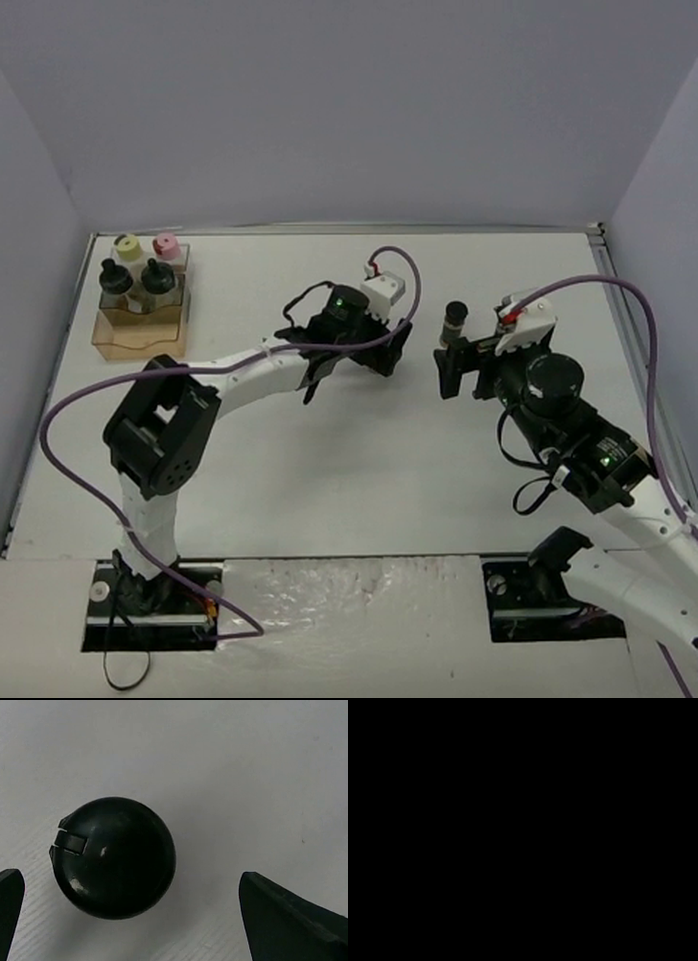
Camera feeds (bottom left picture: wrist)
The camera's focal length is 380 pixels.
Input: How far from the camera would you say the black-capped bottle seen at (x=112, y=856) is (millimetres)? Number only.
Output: 120
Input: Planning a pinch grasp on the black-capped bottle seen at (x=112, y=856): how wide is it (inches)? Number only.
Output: 1.5
